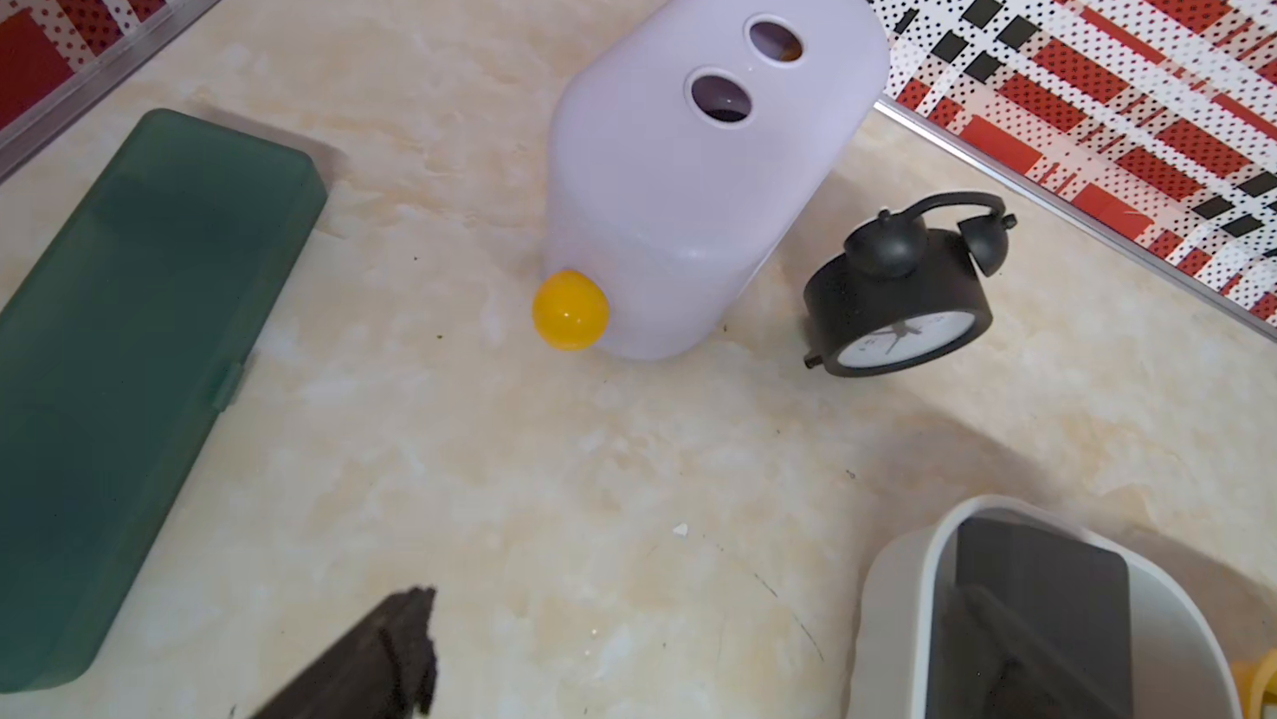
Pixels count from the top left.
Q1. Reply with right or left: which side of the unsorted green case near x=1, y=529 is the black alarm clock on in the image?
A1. right

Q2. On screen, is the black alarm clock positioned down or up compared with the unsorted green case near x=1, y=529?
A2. up

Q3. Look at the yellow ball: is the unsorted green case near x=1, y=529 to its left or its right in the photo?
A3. left

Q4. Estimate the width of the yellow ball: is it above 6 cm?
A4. no

